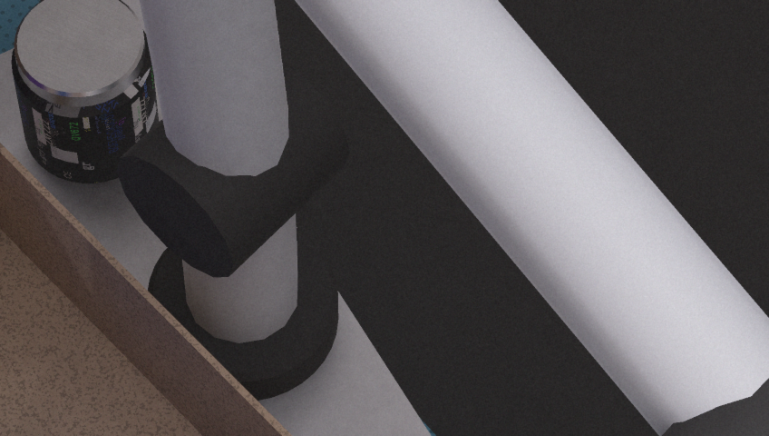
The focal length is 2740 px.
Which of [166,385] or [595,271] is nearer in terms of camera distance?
[595,271]

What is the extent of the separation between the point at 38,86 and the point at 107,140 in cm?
6.3

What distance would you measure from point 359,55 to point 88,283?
49.8 cm

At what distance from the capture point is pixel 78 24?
171.0cm

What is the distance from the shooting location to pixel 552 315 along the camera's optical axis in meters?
2.43

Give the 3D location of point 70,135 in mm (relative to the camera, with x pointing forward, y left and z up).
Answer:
(1717, 197, 51)

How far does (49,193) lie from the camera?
163.0 cm

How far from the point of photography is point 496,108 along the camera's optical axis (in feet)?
3.90

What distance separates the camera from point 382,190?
2.49 metres

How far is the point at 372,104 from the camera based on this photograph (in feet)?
8.32

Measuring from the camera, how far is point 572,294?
1.19 meters

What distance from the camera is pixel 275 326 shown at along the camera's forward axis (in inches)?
65.94

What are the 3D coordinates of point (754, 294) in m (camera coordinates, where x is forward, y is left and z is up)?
(2.441, -0.329, -0.068)

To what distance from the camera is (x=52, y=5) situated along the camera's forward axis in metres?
1.72

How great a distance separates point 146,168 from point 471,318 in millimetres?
936

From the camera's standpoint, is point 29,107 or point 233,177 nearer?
point 233,177

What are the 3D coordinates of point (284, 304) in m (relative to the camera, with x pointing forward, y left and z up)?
(1.660, 0.061, -0.052)

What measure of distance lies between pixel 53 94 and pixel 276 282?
0.619 feet

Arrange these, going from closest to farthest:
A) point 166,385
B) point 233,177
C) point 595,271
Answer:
point 595,271 → point 233,177 → point 166,385

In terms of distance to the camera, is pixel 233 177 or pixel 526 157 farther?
pixel 233 177

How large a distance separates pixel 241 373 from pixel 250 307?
0.05 m

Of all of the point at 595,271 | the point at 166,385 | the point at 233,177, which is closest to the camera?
the point at 595,271

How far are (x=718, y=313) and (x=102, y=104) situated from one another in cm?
62.5
